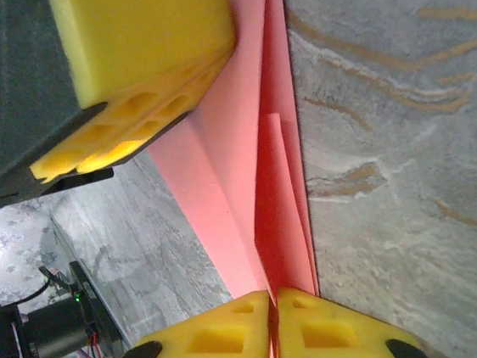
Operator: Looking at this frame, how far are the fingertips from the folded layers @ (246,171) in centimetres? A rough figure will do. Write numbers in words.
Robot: Four centimetres
